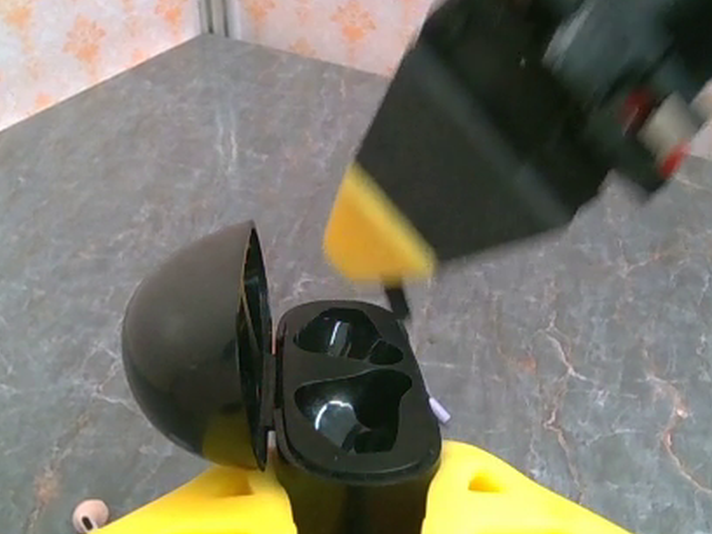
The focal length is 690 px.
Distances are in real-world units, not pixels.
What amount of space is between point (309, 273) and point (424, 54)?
345mm

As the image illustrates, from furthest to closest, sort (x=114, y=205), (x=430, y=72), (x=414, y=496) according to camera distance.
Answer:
(x=114, y=205)
(x=430, y=72)
(x=414, y=496)

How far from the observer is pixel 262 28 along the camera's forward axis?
0.88 m

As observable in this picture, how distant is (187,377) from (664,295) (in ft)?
1.58

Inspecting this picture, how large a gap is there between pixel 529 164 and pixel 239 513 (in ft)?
0.40

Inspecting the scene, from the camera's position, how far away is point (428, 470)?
78 millimetres

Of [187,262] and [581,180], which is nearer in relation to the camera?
[187,262]

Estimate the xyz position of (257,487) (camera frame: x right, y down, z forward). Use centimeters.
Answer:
(-1.1, 2.4, 7.6)

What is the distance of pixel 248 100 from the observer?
0.71 m

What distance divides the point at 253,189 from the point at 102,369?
0.22 metres

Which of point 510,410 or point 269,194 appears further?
point 269,194

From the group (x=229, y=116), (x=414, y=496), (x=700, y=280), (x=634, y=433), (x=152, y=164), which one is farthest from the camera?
(x=229, y=116)

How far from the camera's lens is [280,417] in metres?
0.08

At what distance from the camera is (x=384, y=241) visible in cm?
18.0

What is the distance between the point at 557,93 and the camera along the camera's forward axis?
0.16 metres

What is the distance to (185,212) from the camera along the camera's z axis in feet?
1.82

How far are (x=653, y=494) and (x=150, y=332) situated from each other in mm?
359

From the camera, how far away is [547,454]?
0.39 m

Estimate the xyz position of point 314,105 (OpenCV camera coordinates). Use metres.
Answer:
(-0.043, -0.168, 0.709)

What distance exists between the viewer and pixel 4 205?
0.55 metres

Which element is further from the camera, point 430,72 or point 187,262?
point 430,72

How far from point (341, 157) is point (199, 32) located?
38.8 centimetres

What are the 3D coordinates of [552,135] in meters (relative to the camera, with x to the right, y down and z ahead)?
(0.048, -0.032, 0.166)
